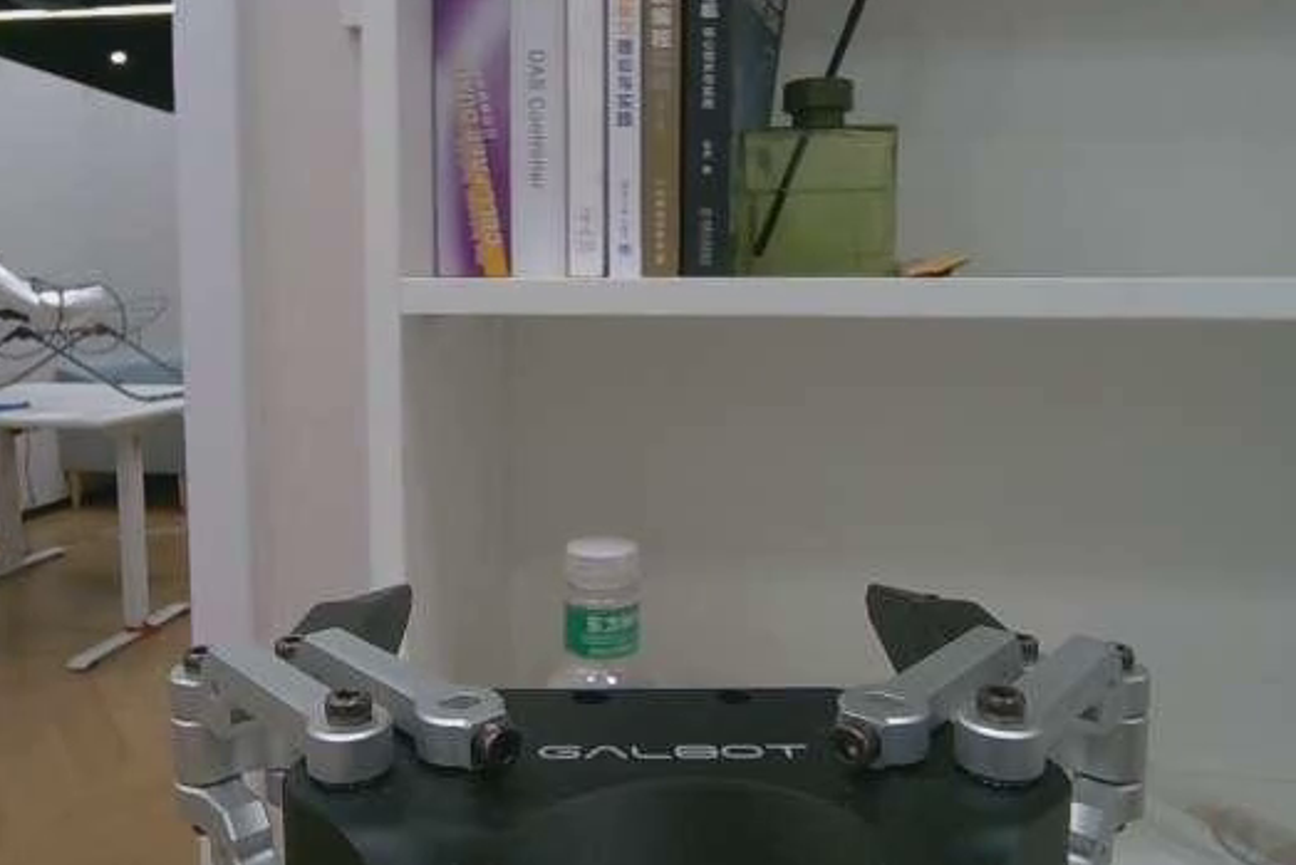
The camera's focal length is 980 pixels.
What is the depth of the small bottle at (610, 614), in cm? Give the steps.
Physical size ~ 3.8 cm
Endpoints: (567, 611), (638, 617)
Size in the image = sqrt((638 - 567)**2 + (617 - 611)**2) = 71 px
Depth = focal length * physical size / size in the image = 980 * 3.8 / 71 = 52.5 cm
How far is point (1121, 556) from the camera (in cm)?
68.1
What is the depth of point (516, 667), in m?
0.750
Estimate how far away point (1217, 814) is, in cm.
61.0
